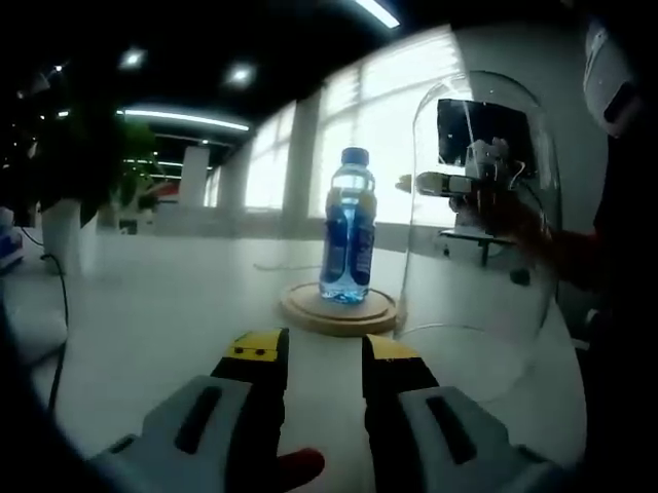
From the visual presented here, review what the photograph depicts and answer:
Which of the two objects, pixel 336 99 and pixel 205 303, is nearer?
pixel 205 303

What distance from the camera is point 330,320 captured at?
0.781 ft

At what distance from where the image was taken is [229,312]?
268 millimetres

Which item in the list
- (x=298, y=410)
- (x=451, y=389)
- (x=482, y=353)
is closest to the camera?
(x=451, y=389)

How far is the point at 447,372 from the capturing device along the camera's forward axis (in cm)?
15.7

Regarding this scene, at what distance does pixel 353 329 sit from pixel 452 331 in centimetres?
14.0

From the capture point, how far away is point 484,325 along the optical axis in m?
0.25

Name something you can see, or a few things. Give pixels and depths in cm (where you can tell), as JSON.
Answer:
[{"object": "white table", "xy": [154, 308], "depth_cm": 21.8}, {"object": "black cable", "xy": [65, 299]}, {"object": "clear glass dome cover", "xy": [483, 226]}, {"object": "blue Mizone bottle", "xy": [348, 231], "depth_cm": 27.1}]

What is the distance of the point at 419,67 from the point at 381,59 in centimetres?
51.0

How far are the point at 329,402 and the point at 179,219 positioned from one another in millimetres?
1151

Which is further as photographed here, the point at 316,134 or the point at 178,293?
the point at 316,134

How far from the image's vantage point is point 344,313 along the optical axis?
0.26 m

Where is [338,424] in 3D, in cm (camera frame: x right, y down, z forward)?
(0.2, 11.8, 10.4)

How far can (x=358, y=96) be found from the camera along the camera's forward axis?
1.83 metres

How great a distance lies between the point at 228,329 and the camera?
0.724ft

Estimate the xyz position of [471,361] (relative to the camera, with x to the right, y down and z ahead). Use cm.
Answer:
(14.0, 12.4, 16.8)

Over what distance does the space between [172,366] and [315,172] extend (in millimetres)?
2382

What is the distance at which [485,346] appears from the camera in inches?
7.53
